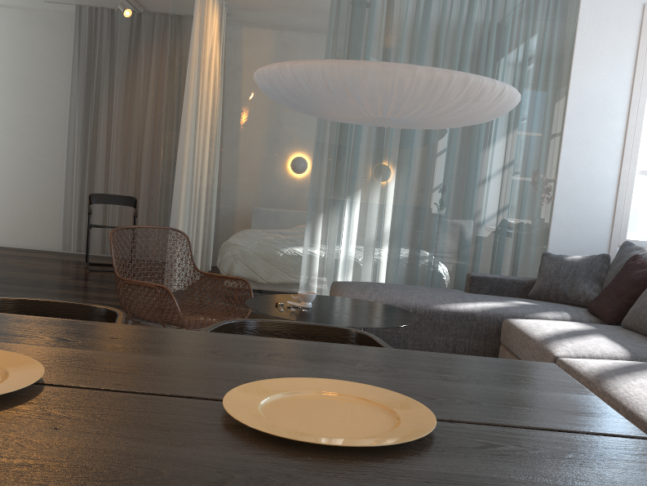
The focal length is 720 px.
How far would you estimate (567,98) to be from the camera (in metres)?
5.23

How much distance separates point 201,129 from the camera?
17.2 feet

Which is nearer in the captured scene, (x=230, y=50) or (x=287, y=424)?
(x=287, y=424)

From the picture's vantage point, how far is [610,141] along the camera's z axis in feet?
17.2

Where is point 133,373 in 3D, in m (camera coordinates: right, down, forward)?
(-0.36, 0.25, 1.34)

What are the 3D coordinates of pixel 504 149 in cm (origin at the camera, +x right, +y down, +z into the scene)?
(131, -67, 526)

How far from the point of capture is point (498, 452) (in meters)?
1.10

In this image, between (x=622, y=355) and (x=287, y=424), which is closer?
(x=287, y=424)

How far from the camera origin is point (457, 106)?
360 centimetres

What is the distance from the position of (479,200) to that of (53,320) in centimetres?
400

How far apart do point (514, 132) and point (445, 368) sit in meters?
3.94

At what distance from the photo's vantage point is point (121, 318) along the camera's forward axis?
6.14ft

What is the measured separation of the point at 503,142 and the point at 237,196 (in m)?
1.96

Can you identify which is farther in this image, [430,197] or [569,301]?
[430,197]

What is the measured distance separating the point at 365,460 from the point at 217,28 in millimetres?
4627

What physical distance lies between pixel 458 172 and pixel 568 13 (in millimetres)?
1338

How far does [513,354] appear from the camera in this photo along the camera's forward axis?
3.91 m

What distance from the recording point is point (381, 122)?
4254mm

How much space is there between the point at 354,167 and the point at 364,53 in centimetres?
81

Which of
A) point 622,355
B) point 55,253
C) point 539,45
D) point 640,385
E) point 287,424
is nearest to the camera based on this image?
point 287,424

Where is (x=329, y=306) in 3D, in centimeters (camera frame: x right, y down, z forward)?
(3, 32, 357)

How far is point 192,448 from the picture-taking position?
1.00 m

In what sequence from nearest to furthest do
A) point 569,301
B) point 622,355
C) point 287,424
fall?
1. point 287,424
2. point 622,355
3. point 569,301
